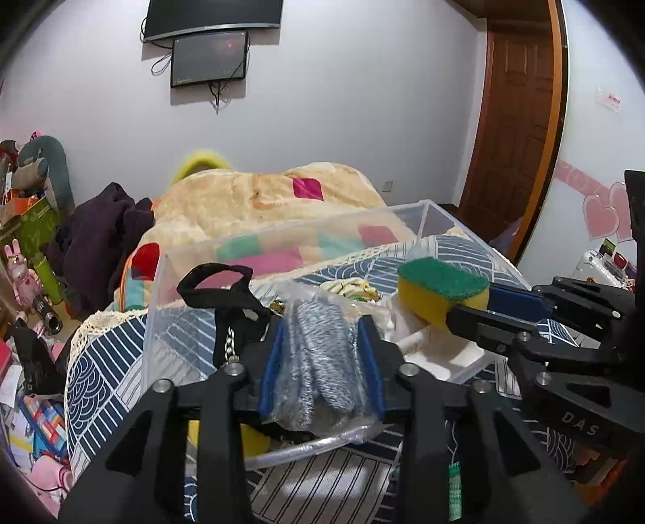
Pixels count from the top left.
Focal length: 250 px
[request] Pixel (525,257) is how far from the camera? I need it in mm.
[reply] about 1039 mm
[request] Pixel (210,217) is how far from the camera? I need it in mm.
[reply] about 558 mm
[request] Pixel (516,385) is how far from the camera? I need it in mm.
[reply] about 150 mm
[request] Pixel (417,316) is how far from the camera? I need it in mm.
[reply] about 158 mm
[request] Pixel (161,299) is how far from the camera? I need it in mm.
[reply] about 139 mm
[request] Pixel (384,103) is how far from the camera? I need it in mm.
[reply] about 1398 mm
